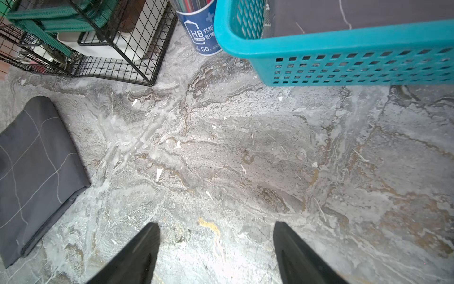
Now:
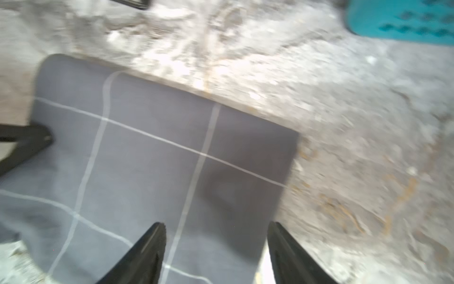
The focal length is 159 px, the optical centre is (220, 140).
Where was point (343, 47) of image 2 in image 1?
[264, 93]
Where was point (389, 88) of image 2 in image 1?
[293, 113]
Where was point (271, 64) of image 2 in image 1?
[223, 108]
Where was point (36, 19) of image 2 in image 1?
[94, 98]
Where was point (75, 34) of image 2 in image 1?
[114, 103]
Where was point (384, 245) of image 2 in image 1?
[303, 218]
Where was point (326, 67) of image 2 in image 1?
[255, 105]
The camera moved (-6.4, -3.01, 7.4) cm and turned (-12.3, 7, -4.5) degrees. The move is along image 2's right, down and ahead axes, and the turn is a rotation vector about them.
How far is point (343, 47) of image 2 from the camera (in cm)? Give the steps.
In image 1: (264, 93)
Lens distortion: small, but non-square pixels can throw off triangulation
Depth by eye ~ 13.4 cm
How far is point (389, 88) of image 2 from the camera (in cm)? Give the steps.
In image 1: (293, 113)
Lens distortion: small
Corrected for the turn = (293, 113) rotated by (12.3, -7, 4.5) degrees = (277, 84)
Disparity in x = 277 - 389 = -112 px
Pixels from centre = 277 - 220 = 57 px
Depth = (focal length * move right - pixels from centre * move ahead) / disparity = (159 * (-6.4) - 57 * 7.4) / (-112) = (-1017.6 - 421.8) / (-112) = -1439.4 / (-112) = 12.9 cm
